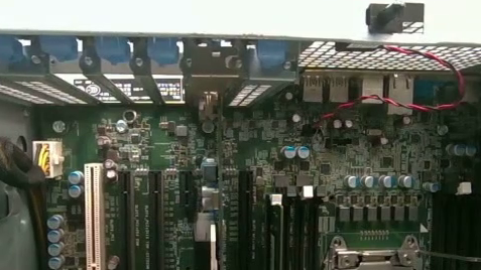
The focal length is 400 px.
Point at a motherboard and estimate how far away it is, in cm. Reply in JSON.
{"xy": [278, 212], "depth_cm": 25.3}
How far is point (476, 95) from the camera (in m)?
0.264
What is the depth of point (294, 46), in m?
0.164
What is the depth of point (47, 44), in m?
0.145
